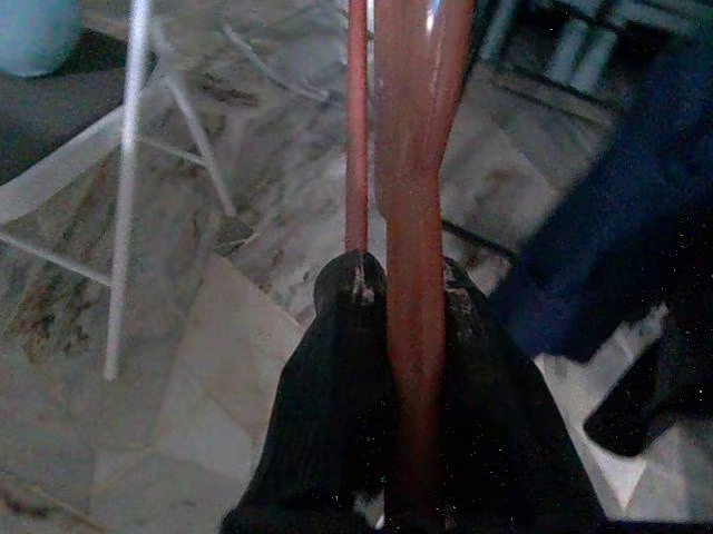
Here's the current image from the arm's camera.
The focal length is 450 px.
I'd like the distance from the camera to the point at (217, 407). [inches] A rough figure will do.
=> 30 inches
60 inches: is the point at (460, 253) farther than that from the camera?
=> no
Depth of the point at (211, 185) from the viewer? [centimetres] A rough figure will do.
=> 102 centimetres
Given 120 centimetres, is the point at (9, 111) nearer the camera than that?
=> yes
